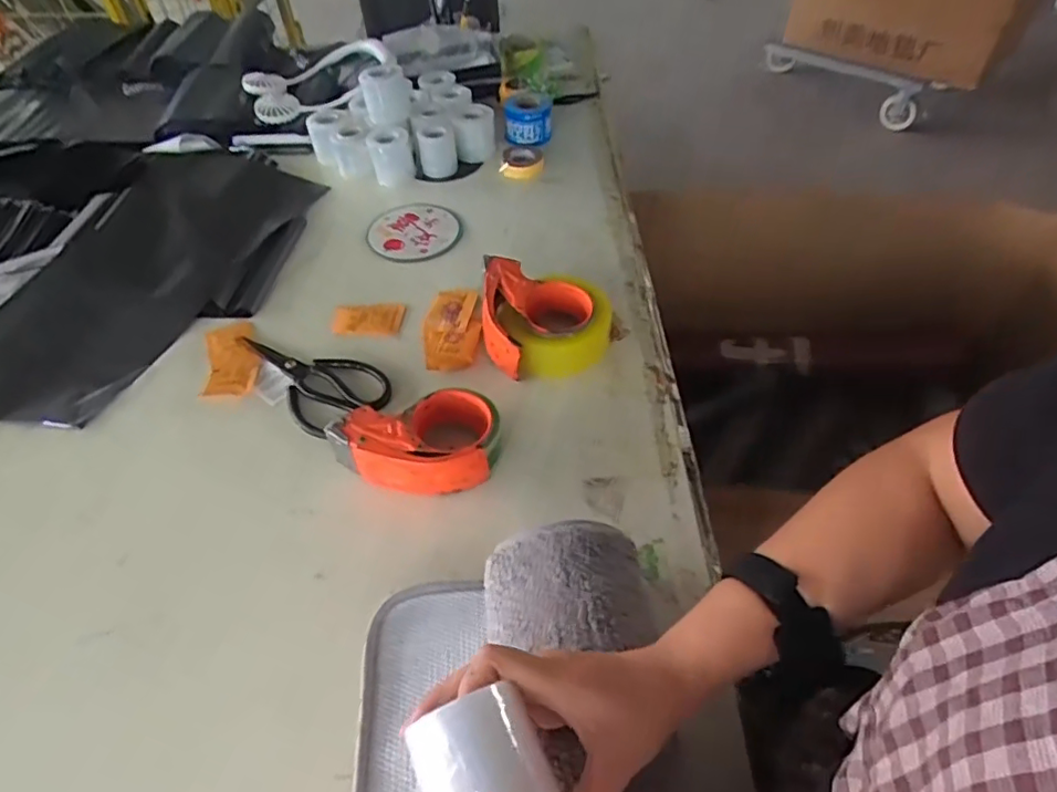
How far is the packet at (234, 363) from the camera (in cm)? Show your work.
Edge pixels: (232, 321), (232, 396)
Physical size ~ 8.8 cm
Apparent size = 396 - 321 = 75 px
Focal length ~ 620 px
Distance from the camera = focal length * physical size / apparent size = 620 * 8.8 / 75 = 72.7 cm
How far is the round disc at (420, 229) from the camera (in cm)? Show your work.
Edge pixels: (366, 233), (462, 233)
Physical size ~ 14.0 cm
Apparent size = 462 - 366 = 96 px
Distance from the camera = focal length * physical size / apparent size = 620 * 14.0 / 96 = 90.4 cm
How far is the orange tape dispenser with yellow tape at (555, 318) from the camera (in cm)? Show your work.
Edge pixels: (481, 316), (612, 316)
Physical size ~ 15.3 cm
Apparent size = 612 - 481 = 131 px
Distance from the camera = focal length * physical size / apparent size = 620 * 15.3 / 131 = 72.4 cm
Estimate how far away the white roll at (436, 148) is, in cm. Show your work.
Edge pixels: (432, 122), (440, 180)
Physical size ~ 9.6 cm
Apparent size = sqrt((440 - 432)**2 + (180 - 122)**2) = 59 px
Distance from the camera = focal length * physical size / apparent size = 620 * 9.6 / 59 = 100.9 cm
